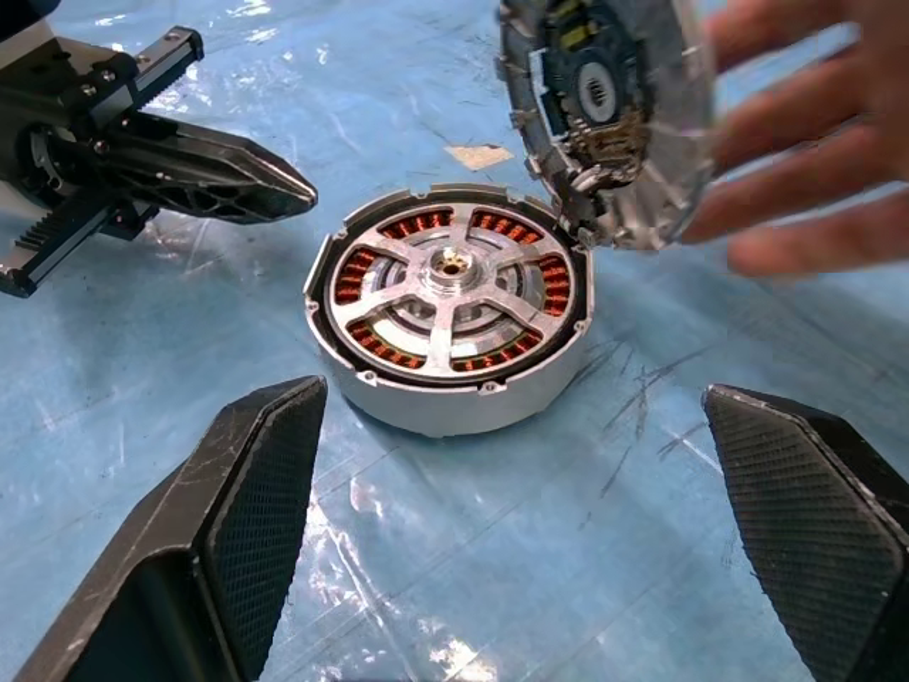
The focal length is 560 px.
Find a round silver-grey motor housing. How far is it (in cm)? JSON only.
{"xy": [449, 294], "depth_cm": 18.2}
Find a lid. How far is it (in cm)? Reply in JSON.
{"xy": [607, 78], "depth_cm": 14.5}
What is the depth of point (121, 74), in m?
0.18
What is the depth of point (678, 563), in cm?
15.2
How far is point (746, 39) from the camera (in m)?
0.15
